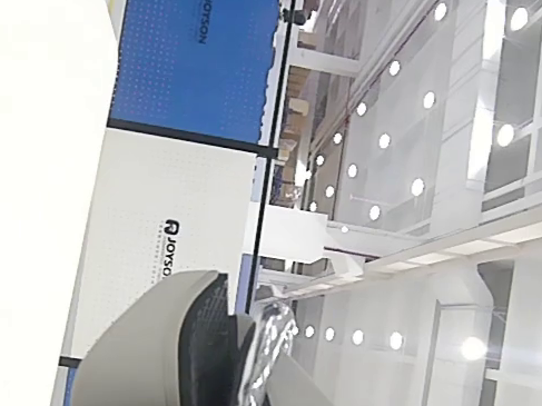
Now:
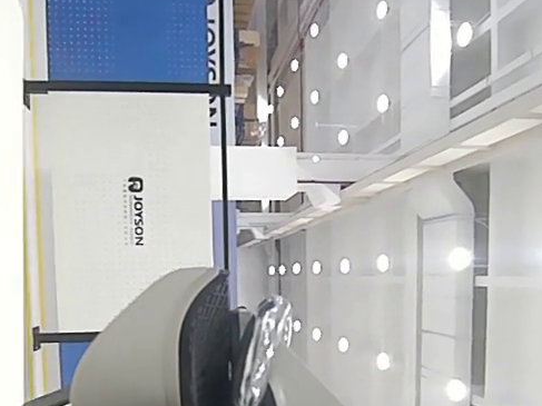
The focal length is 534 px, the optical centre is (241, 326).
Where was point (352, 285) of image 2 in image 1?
[362, 357]
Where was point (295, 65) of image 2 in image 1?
[338, 138]
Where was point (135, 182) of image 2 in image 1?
[171, 225]
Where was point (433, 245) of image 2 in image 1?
[448, 331]
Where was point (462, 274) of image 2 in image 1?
[473, 364]
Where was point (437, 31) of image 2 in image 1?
[480, 128]
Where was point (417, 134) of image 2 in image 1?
[447, 221]
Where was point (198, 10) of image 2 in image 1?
[258, 75]
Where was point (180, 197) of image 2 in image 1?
[211, 245]
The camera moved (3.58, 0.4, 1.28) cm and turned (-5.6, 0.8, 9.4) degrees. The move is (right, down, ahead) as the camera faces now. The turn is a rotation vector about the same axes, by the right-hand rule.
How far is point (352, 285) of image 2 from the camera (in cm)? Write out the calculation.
Same point in image 1: (362, 357)
Lens distortion: small
With the camera's turn undone = (362, 357) rotated by (5.6, -0.8, -9.4) degrees = (353, 285)
Shift in x = 353 - 352 = 1 px, too small to triangulate
Depth by eye: about 1029.9 cm
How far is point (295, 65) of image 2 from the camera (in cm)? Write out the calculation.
Same point in image 1: (338, 138)
Lens distortion: small
With the camera's turn undone = (338, 138) rotated by (5.6, -0.8, -9.4) degrees = (297, 64)
Shift in x = 297 - 295 = 2 px, too small to triangulate
Depth by eye: about 1049.9 cm
